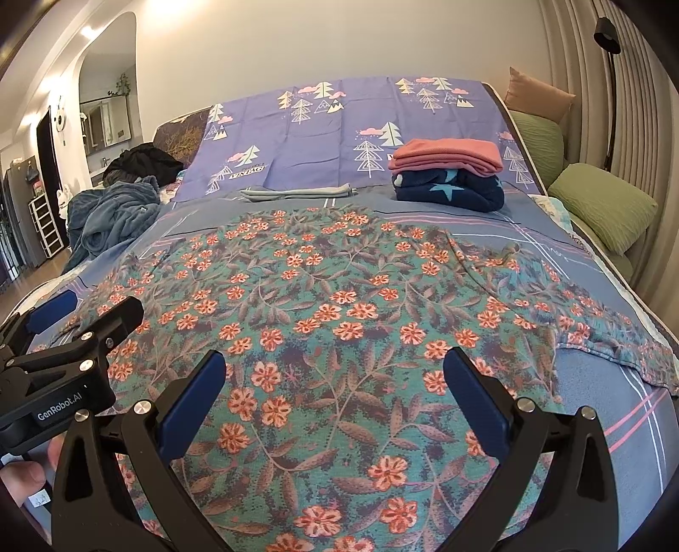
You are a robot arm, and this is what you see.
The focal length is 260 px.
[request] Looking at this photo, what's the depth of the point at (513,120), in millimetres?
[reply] 863 millimetres, roughly.
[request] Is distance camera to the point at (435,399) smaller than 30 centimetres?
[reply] Yes
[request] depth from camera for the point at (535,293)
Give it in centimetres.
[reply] About 20.0 centimetres from the camera.
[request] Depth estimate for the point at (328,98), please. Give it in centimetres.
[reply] Maybe 105.2 centimetres.
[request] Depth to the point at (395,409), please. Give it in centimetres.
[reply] It's 13.3 centimetres away.
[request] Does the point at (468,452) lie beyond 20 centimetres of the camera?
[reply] No
